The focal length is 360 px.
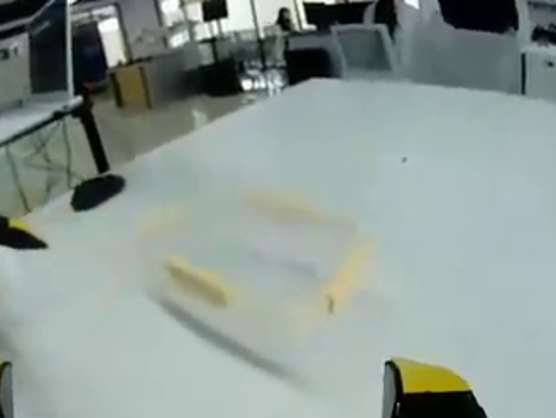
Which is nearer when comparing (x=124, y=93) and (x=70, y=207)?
(x=70, y=207)

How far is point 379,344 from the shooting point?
0.857ft

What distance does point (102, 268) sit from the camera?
14.92 inches

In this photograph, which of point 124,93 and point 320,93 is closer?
point 320,93

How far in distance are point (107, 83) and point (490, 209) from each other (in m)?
5.589

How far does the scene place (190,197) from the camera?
518mm

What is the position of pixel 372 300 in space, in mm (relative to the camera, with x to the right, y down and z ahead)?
(86, 79, 303)

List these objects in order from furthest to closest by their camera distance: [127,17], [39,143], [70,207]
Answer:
1. [127,17]
2. [39,143]
3. [70,207]

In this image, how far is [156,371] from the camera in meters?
0.252

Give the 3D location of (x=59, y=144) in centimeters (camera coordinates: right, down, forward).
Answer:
(-64.0, -19.3, 90.9)

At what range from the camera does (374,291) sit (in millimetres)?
312

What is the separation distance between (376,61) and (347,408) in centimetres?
206.9

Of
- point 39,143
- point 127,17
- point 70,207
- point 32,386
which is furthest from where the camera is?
point 127,17

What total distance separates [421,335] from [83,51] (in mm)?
5793

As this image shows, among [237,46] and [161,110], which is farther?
[237,46]

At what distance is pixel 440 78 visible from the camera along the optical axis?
4.122 ft

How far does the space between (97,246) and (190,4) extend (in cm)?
556.3

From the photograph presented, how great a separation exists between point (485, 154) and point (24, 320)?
2.286 feet

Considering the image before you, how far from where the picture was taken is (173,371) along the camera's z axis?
252mm

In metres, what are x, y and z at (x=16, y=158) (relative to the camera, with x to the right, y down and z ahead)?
(-0.750, -0.147, 0.828)

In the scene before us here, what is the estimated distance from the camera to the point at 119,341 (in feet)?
0.918

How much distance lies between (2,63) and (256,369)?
5467 millimetres

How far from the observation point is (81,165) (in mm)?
911
